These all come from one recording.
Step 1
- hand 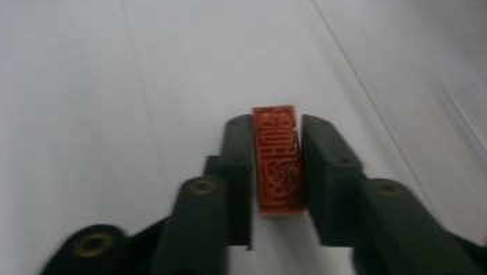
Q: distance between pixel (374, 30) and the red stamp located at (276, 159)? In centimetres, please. About 9.3 cm
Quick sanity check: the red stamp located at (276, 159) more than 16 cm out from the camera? No
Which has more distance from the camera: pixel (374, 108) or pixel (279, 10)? Pixel (279, 10)
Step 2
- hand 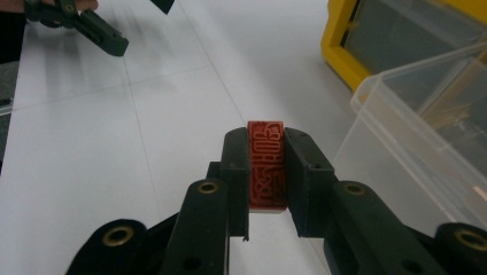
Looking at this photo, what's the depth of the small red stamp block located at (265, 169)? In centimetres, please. About 9.4 cm
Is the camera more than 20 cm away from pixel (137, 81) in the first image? No
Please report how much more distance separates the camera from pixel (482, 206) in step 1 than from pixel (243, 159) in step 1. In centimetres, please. About 3.4 cm
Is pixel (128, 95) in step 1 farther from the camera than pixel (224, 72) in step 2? No
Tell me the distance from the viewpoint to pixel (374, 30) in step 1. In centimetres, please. About 14.1 cm
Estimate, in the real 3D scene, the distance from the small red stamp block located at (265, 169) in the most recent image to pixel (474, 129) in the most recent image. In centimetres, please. About 13.8 cm
